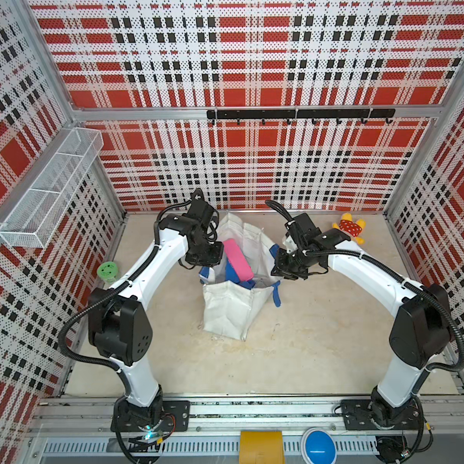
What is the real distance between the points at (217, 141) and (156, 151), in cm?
23.3
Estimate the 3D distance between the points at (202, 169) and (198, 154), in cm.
6.9
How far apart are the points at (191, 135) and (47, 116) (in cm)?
42.4
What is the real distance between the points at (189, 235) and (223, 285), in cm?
19.1
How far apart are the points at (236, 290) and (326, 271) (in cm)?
23.5
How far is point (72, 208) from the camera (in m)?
0.941
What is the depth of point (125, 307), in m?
0.459
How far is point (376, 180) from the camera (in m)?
1.158
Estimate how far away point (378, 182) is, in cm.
115.8
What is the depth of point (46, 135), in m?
0.819
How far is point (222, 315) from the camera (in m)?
0.867
